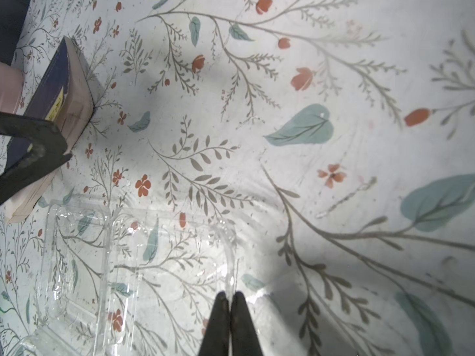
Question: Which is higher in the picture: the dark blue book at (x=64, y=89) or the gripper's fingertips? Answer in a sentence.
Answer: In the picture, the dark blue book at (x=64, y=89) appears higher than the gripper's fingertips.

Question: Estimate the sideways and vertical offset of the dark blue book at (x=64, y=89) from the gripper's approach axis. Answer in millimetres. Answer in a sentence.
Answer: Aligning the claw with the dark blue book at (x=64, y=89) in the gripper's own frame takes 170 mm to the left and 66 mm up.

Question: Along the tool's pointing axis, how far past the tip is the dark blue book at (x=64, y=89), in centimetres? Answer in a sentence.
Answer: Moving straight along its axis, the tool tip reaches the level of the dark blue book at (x=64, y=89) after 17.0 cm.

